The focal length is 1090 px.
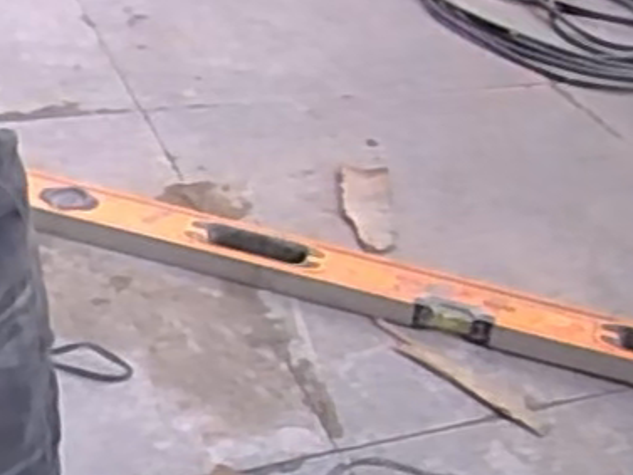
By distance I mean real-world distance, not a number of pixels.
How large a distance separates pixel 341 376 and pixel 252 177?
0.36 meters

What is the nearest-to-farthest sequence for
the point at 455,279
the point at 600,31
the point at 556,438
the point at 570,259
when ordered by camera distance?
1. the point at 556,438
2. the point at 455,279
3. the point at 570,259
4. the point at 600,31

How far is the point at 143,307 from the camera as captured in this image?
1014mm

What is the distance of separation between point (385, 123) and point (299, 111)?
11.6 cm

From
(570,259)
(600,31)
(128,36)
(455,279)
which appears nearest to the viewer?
(455,279)

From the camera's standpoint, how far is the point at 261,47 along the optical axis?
63.80 inches

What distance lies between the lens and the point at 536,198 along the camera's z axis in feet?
4.44

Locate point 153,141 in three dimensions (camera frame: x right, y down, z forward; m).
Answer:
(-0.194, -0.115, 1.315)

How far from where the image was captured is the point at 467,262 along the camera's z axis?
1174 mm

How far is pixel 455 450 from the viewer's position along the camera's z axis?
0.91 meters

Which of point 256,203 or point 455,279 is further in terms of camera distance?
point 256,203

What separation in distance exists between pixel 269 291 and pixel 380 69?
0.63 m

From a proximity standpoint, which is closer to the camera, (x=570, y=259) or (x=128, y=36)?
(x=570, y=259)

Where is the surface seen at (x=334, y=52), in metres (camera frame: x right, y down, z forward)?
(0.028, -0.279, 1.641)

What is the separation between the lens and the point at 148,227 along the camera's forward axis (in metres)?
1.11

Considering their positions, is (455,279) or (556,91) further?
(556,91)

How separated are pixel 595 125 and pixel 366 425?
718mm

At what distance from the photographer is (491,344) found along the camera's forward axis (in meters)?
1.02

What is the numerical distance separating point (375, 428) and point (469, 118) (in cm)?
69.1

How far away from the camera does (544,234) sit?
4.122ft

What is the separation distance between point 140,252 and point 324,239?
0.19m

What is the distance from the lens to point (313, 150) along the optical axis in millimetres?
1342

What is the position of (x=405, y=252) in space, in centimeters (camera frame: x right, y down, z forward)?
(9.4, 1.6, 115.0)
